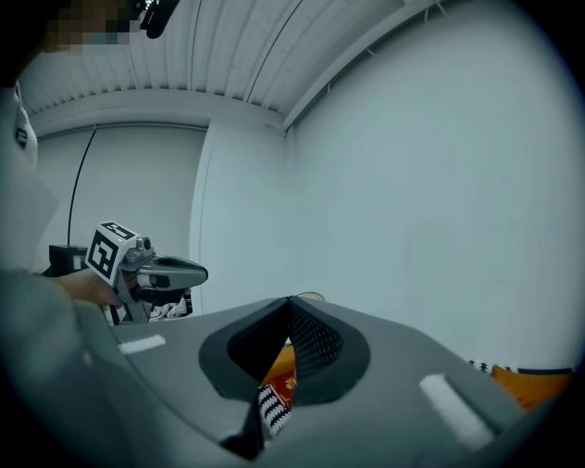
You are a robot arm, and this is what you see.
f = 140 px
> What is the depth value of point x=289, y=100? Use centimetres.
~151.4 cm
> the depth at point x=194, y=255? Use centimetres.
~132.8 cm
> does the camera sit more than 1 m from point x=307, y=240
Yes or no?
yes
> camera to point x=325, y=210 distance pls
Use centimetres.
~131.5 cm
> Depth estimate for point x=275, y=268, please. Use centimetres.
~172.8 cm
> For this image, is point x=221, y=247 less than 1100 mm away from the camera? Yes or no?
no
